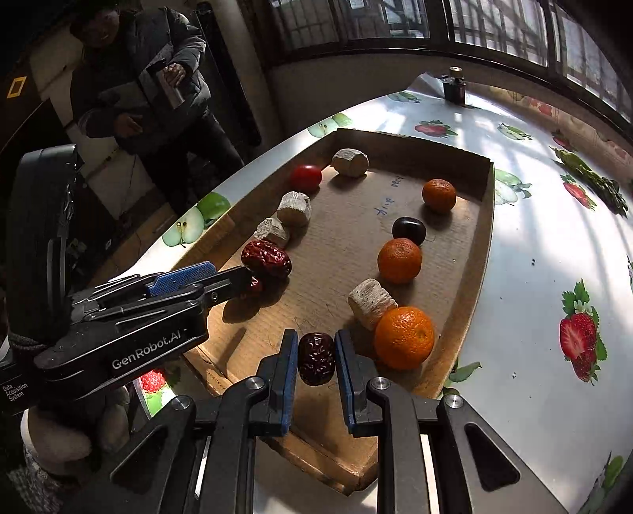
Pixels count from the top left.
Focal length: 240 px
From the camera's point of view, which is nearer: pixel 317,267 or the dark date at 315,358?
The dark date at 315,358.
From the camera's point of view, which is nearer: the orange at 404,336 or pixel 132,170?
The orange at 404,336.
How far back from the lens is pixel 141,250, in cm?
130.8 centimetres.
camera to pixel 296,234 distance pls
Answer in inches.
8.7 inches.
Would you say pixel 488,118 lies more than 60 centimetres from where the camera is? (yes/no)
No.
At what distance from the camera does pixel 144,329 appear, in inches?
2.8 inches.
